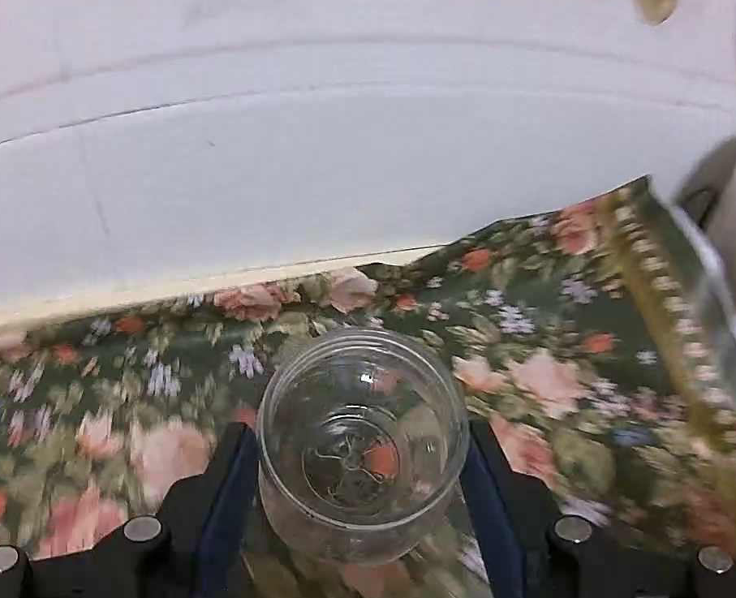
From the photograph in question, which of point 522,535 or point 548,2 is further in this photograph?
point 548,2

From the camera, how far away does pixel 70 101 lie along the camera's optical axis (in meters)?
0.210

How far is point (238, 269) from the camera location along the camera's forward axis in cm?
31.6

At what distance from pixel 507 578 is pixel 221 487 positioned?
0.054 meters

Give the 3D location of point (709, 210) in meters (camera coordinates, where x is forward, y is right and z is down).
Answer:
(0.324, 0.270, -0.071)

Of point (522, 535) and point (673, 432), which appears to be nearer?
point (522, 535)

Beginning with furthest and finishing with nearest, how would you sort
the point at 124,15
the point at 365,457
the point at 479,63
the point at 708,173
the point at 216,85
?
the point at 708,173
the point at 479,63
the point at 216,85
the point at 124,15
the point at 365,457

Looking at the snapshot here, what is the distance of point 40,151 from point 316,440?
228 mm

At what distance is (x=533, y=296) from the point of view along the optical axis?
0.359 m

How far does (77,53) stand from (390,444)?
0.754 ft

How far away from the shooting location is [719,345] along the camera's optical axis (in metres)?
0.275

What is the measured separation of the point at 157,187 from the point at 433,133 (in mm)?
163

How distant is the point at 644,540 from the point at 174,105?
1.165 feet

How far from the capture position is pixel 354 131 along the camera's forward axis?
0.272 metres

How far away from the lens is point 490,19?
0.241m

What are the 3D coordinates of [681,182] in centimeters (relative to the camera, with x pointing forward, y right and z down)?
(36.3, 27.1, -10.2)

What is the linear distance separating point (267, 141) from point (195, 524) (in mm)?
226

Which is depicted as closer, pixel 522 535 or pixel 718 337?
pixel 522 535

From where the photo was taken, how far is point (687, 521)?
24.0cm

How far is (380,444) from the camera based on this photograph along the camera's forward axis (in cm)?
11.6

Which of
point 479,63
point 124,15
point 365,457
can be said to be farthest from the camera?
point 479,63

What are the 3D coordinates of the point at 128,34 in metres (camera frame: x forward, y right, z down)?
(0.198, -0.115, -0.129)

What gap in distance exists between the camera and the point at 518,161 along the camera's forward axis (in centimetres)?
31.4
